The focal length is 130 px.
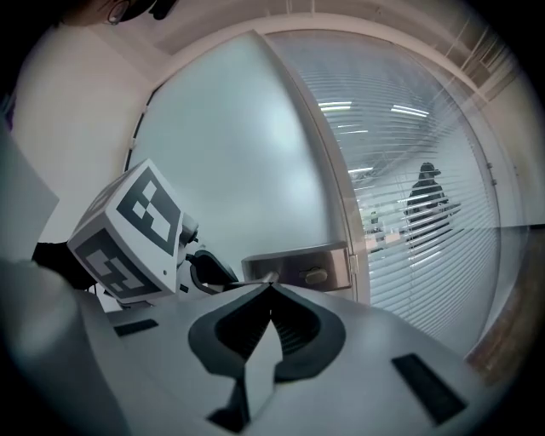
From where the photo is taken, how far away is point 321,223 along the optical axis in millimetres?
272

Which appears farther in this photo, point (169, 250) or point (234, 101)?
point (234, 101)

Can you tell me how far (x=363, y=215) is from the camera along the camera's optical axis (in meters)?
0.25

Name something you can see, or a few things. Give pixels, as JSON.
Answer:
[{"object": "handle plate", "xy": [302, 266]}]

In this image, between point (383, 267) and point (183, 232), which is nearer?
point (183, 232)

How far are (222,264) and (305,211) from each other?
19.8cm

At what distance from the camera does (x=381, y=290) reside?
0.22 metres

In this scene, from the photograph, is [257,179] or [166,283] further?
[257,179]

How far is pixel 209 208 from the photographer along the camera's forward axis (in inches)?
12.23

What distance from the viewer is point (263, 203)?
0.29 m

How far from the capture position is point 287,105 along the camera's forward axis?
1.011 feet

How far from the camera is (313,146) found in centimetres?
27.7

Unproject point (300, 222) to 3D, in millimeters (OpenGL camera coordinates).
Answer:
(62, -9, -280)

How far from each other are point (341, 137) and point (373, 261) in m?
0.31

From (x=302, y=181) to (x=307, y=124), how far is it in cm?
15.8

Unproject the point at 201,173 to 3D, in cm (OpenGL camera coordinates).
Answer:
(-20.0, 12.8, -32.5)

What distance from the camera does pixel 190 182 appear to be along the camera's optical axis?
32.9cm

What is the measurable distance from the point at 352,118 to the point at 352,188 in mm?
220
